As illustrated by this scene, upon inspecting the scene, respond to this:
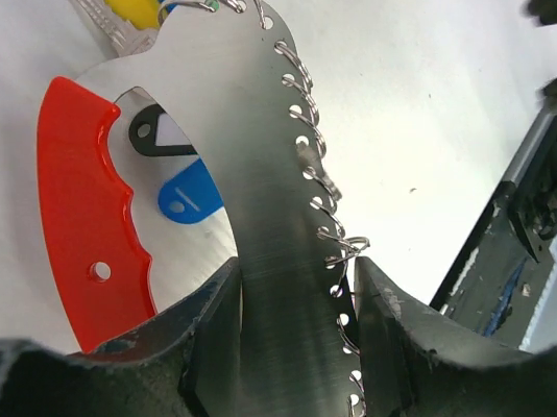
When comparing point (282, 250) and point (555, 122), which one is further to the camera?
point (555, 122)

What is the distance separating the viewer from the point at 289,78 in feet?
0.420

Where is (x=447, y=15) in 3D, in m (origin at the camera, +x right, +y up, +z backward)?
(0.121, 0.138, -0.281)

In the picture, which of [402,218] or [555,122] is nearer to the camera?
[402,218]

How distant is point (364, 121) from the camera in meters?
0.235

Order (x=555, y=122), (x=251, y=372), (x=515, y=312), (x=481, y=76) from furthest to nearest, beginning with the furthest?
(x=555, y=122), (x=515, y=312), (x=481, y=76), (x=251, y=372)

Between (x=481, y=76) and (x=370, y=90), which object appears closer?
(x=370, y=90)

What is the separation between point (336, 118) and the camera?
0.222 meters

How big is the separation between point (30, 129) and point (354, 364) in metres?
0.134

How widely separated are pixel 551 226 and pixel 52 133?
38.2 cm

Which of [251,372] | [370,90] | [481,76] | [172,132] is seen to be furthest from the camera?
[481,76]

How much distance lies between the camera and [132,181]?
164mm

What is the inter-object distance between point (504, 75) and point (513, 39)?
0.038 meters

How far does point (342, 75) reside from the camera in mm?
225

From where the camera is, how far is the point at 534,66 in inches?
14.17

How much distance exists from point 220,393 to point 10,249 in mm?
96

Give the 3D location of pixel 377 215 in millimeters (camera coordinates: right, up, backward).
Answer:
(59, -4, -242)

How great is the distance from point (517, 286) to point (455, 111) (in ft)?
0.544

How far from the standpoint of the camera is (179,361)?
65 mm

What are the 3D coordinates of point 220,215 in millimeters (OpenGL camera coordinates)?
(-26, -3, -185)

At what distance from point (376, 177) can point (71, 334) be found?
0.174 meters

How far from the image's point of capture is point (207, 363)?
0.079 meters

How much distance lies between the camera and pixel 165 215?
16.9 centimetres
